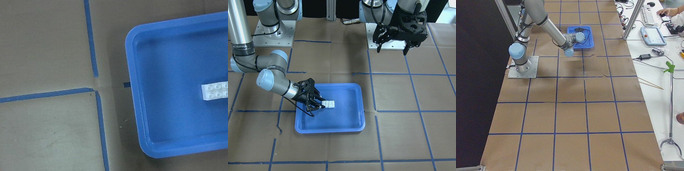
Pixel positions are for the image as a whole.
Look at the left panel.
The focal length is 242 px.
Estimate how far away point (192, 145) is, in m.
0.489
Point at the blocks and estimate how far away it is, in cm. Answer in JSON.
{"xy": [218, 89], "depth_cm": 48.4}
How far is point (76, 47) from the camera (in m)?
0.504
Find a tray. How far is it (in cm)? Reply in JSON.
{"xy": [187, 150], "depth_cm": 48.5}
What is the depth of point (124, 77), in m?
0.507
